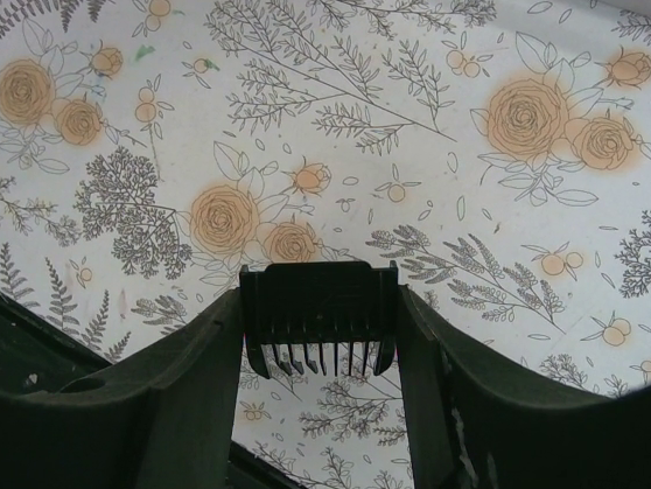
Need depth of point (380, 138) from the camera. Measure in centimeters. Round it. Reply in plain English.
From the lens, point (380, 138) is about 25 cm away.
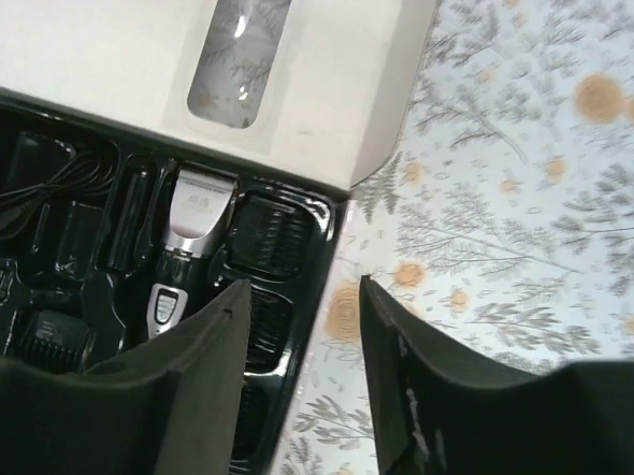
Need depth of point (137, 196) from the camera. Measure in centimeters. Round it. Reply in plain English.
From the lens, point (137, 196) is about 28 cm away.
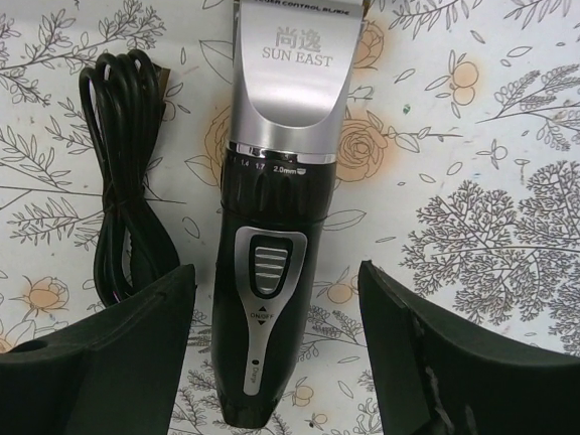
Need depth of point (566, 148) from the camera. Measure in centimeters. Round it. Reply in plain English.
From the lens, point (566, 148) is about 17 cm away.
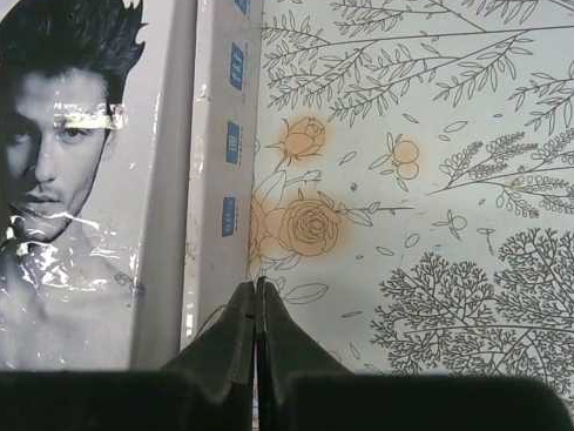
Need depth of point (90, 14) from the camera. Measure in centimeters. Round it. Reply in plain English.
From the lens, point (90, 14) is about 15 cm away.
